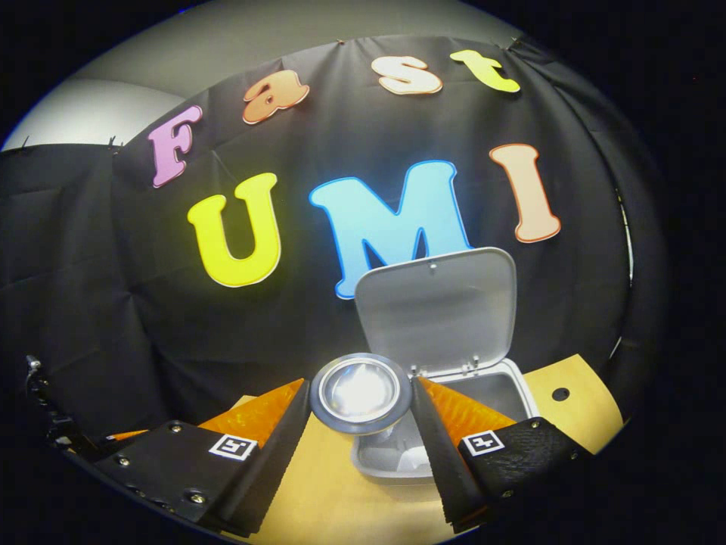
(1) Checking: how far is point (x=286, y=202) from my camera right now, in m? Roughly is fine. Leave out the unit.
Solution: 0.53
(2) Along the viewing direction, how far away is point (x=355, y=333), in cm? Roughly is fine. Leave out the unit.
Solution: 57
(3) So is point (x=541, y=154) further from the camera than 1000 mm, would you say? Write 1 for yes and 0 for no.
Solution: 0
